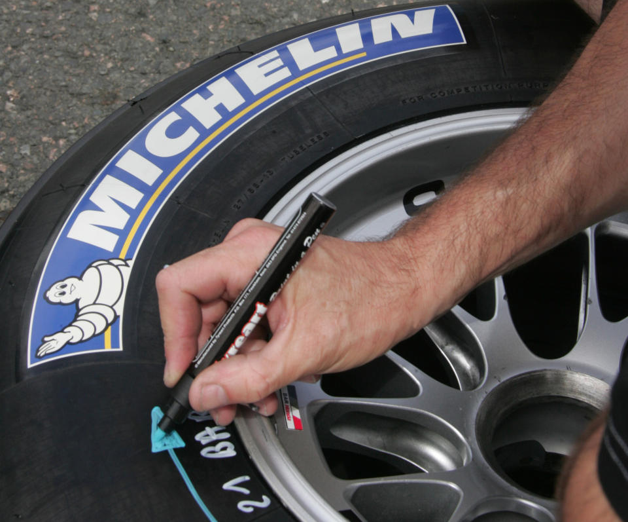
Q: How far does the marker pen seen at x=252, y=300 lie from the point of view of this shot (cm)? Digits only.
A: 51.6
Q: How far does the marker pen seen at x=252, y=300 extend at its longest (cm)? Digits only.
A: 13.0
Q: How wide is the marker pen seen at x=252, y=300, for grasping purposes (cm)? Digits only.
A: 1.4
